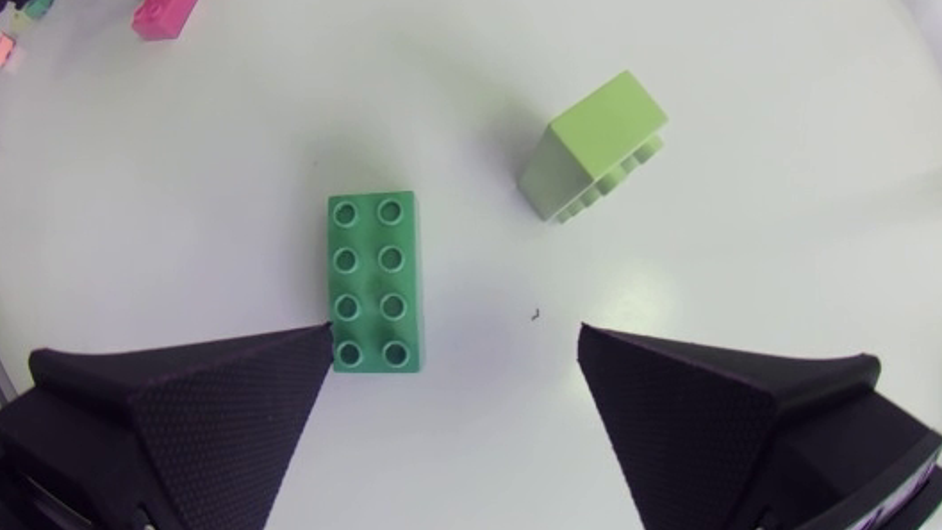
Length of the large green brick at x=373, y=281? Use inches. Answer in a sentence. It's about 2.4 in long.
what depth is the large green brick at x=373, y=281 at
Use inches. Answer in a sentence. The large green brick at x=373, y=281 sits about 5.3 in away.
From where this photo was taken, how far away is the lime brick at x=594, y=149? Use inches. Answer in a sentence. The lime brick at x=594, y=149 sits about 3.8 in away.
